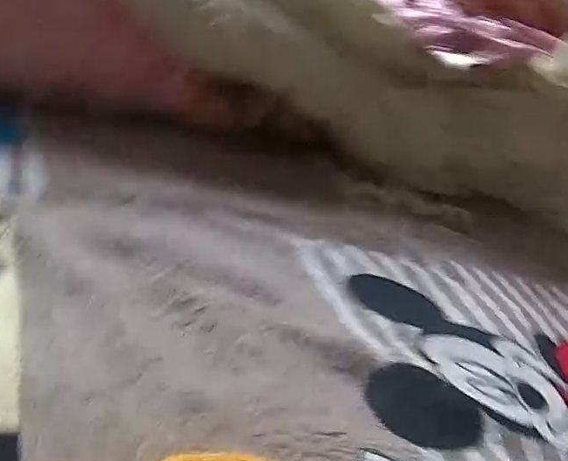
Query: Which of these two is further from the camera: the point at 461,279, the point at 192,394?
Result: The point at 461,279 is further away.
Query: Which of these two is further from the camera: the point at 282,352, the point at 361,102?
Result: The point at 361,102 is further away.
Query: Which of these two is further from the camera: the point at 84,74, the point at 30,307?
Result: The point at 84,74 is further away.
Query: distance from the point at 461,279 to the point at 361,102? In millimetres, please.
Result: Straight line: 182 millimeters.
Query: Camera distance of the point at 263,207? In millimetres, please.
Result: I'd estimate 459 millimeters.
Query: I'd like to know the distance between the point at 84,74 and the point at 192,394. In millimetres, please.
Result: They're about 319 millimeters apart.
